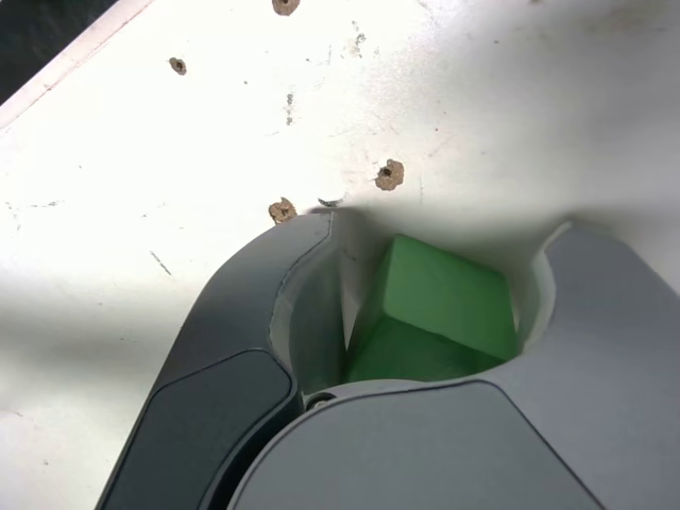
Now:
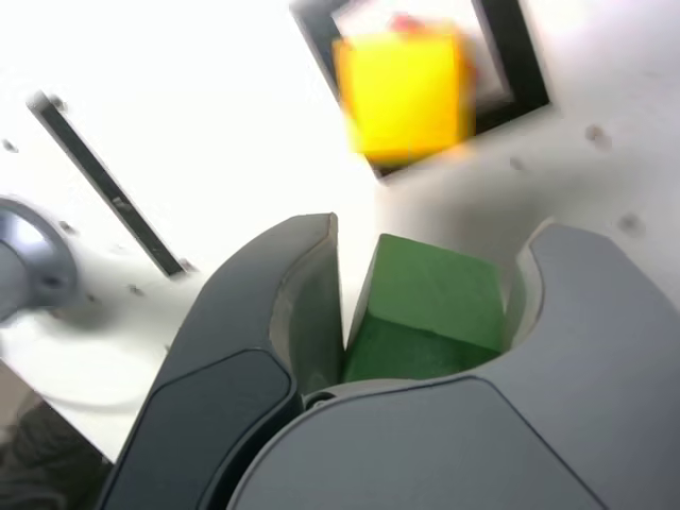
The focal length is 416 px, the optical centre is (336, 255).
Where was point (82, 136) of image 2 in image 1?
out of view
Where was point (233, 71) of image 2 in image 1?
out of view
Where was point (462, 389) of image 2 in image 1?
on the gripper
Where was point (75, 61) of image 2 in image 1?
out of view
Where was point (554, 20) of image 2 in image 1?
out of view
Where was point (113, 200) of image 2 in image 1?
out of view
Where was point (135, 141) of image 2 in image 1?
out of view
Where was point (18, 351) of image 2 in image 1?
out of view
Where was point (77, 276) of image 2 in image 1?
out of view
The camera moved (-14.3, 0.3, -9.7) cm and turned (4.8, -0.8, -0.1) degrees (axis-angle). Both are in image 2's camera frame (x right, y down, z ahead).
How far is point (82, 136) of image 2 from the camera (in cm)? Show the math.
Same point in image 1: out of view, so can't triangulate
Estimated depth: about 27.8 cm
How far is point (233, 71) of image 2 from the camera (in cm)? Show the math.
Same point in image 1: out of view, so can't triangulate
Estimated depth: about 23.3 cm
